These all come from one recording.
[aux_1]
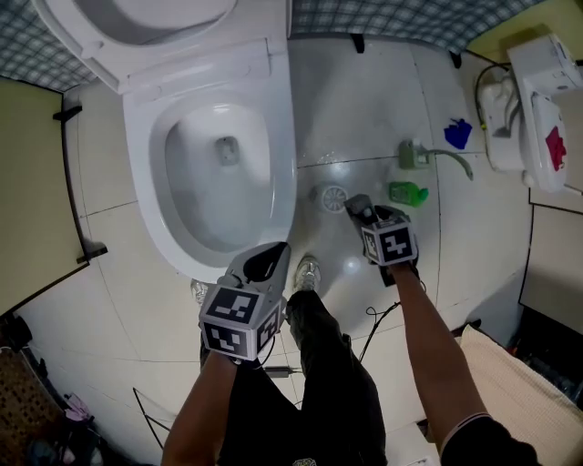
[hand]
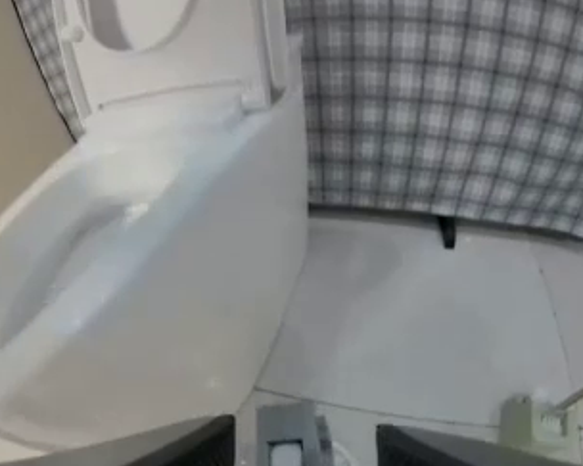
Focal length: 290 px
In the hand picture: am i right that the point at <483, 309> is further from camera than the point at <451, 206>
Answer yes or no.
no
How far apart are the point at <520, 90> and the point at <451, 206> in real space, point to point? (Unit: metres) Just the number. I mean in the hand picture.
0.335
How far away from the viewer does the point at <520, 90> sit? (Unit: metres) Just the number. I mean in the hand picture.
0.495
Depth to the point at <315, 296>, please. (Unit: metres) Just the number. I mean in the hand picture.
0.698
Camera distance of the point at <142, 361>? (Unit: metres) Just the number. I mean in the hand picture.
0.235
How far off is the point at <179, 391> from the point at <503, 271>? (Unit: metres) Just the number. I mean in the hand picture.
0.795
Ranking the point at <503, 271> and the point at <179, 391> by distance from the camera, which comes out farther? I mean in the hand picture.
point at <503, 271>
